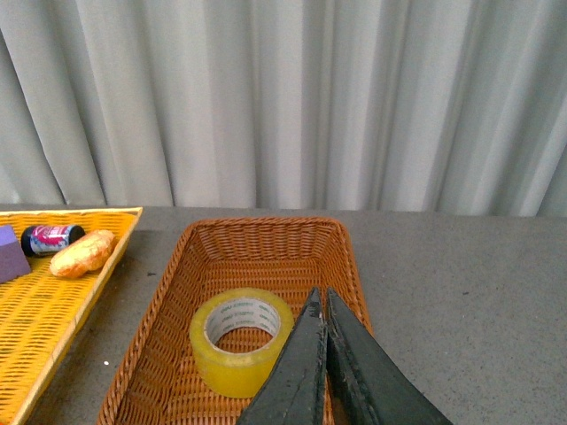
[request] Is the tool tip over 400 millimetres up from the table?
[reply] nope
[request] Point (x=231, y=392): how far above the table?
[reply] ~25 millimetres
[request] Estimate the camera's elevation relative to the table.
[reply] ~347 millimetres
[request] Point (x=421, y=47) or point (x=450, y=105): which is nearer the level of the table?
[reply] point (x=450, y=105)
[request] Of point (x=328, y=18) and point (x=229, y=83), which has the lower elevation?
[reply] point (x=229, y=83)
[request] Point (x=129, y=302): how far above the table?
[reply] ~0 millimetres
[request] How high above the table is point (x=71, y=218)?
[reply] ~51 millimetres
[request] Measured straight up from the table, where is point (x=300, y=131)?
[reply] ~160 millimetres
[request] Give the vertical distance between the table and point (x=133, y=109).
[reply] ~203 millimetres
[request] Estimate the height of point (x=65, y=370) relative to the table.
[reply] ~0 millimetres
